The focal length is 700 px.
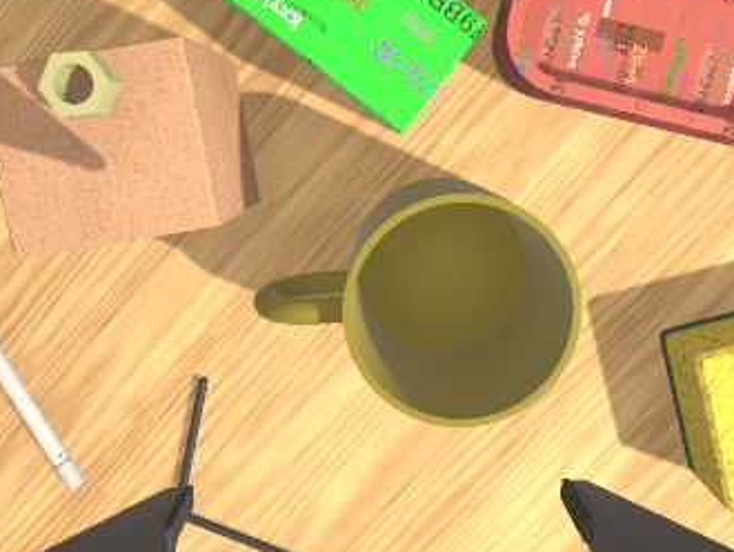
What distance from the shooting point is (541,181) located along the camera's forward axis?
0.314 meters

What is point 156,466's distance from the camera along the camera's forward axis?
344 millimetres

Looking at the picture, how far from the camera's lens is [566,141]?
310mm

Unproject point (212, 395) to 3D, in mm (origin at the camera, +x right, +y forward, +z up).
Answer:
(-72, 336, -55)

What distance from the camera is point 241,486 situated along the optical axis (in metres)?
0.345

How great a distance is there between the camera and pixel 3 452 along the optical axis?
343 mm

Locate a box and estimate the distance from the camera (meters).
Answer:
(118, 156), 0.228 meters

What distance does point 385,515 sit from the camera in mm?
348

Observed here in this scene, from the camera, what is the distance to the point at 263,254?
1.057ft

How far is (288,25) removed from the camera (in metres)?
0.235

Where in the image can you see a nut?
[61, 79]

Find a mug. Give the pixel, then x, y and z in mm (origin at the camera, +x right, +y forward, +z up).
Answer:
[445, 303], at (36, 322, -12)

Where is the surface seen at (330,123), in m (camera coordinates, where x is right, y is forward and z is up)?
(-0.016, 0.310, 0.068)
